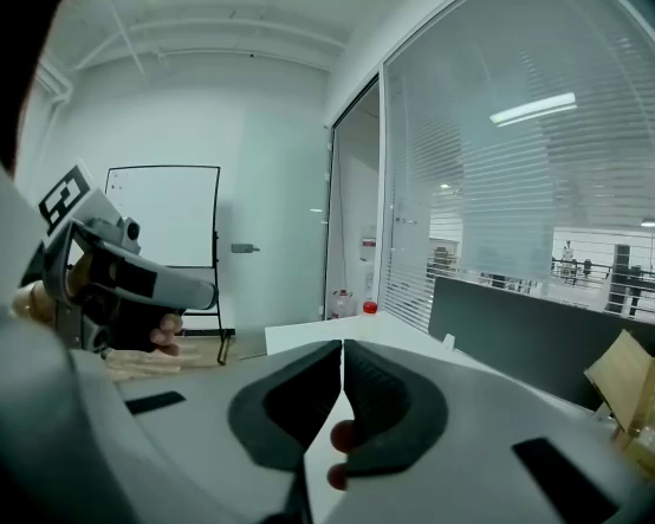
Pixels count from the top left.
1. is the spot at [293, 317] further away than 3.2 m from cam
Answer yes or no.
No
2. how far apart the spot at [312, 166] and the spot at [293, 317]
1.52 m
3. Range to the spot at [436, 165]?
0.61 m
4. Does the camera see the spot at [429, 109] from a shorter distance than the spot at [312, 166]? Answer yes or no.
Yes
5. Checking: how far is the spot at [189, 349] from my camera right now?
1.44 m
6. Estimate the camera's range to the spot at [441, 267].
0.64 m
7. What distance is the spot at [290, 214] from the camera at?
1.60 m
